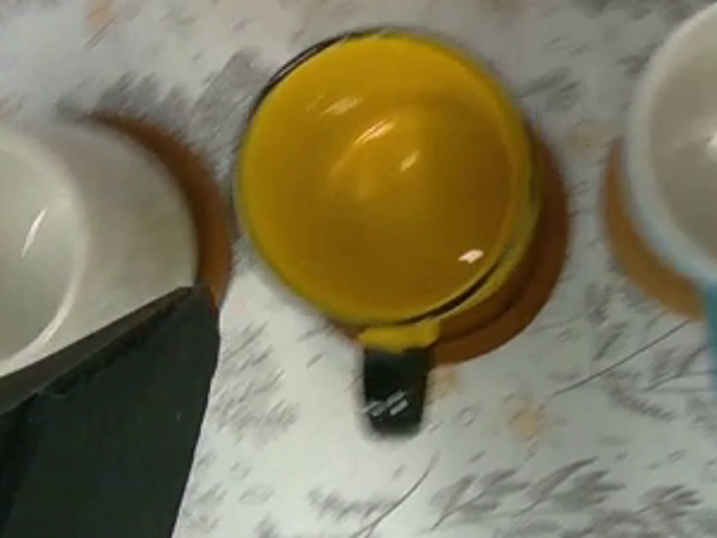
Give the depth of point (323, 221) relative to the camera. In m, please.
0.347m.

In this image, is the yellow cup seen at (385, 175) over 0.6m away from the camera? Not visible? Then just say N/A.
Nope.

